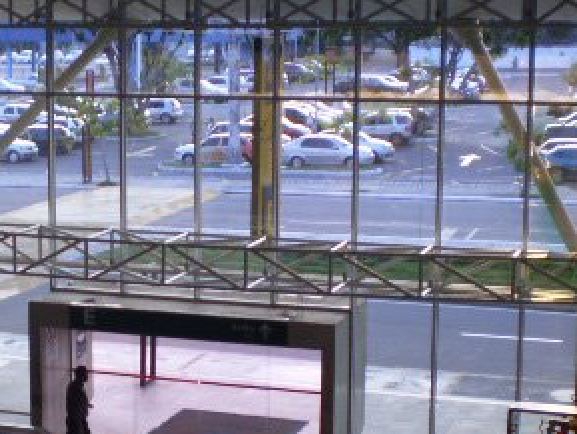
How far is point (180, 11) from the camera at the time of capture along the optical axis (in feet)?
56.9

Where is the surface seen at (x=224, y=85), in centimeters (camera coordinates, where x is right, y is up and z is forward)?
(-83, 170, 1721)

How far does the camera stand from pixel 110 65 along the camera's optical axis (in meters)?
17.7

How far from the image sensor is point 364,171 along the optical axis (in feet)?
55.4

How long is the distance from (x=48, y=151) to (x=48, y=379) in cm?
312

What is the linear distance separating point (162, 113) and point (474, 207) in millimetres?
4227

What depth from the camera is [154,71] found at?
691 inches

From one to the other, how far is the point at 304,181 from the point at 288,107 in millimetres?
961

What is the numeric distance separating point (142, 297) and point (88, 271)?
80cm

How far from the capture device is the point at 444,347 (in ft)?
58.6

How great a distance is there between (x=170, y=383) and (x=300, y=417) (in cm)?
220

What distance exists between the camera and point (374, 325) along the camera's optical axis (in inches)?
721

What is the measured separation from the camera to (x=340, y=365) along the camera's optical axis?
16.6 meters

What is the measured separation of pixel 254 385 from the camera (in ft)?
63.2

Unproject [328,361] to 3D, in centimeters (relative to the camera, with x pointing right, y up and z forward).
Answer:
(49, -178, 1656)

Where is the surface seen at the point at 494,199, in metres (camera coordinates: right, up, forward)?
(2.48, 0.21, 16.48)

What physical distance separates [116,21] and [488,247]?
5550mm

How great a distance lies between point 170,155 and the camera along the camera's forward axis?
57.6ft
